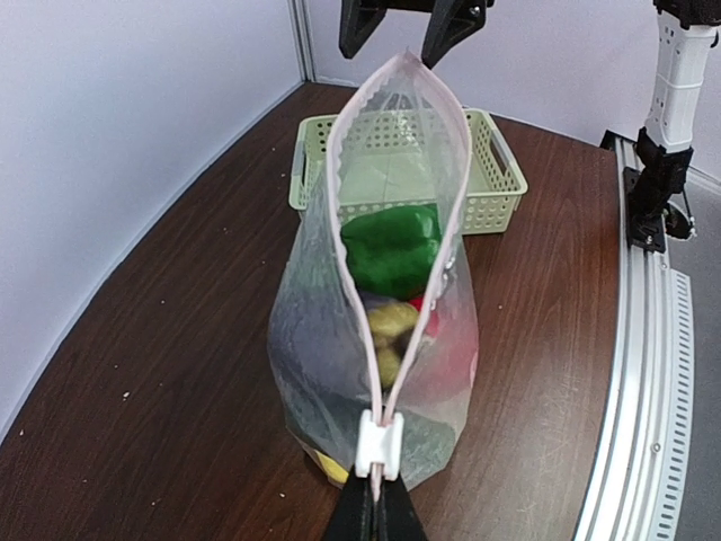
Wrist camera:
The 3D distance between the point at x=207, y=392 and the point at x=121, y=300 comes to 0.222 metres.
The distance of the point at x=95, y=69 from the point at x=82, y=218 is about 0.223 metres.
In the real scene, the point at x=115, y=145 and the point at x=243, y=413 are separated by 0.443 metres, point to point.
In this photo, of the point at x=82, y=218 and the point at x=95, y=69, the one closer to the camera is the point at x=95, y=69.
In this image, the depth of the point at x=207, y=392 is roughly 0.394 metres.
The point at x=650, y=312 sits 0.413 metres from the camera.
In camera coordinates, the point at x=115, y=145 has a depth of 0.469 metres.
